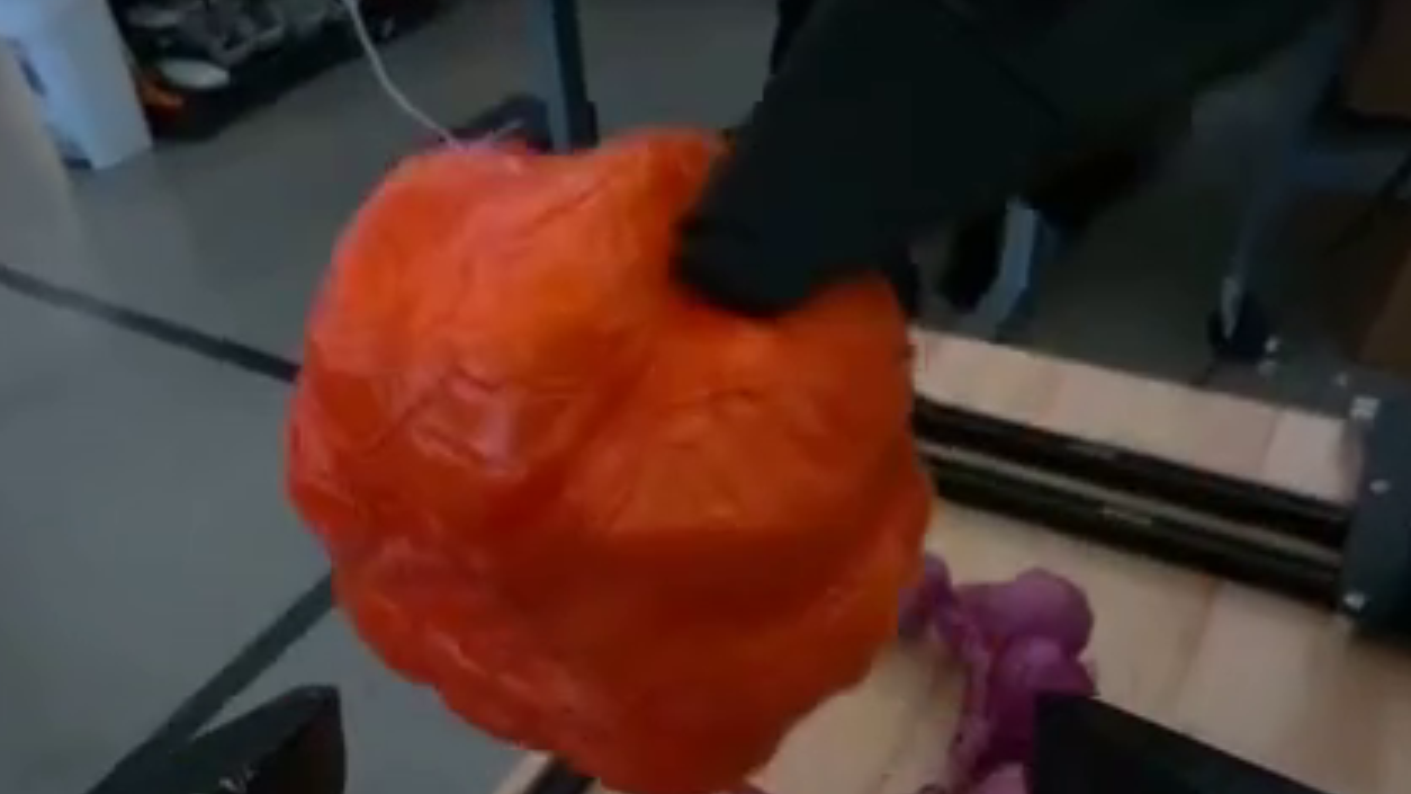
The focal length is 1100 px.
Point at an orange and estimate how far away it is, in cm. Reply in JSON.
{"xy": [602, 447], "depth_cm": 10.5}
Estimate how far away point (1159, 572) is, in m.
0.65
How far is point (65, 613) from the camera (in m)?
2.04
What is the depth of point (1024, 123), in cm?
10.3
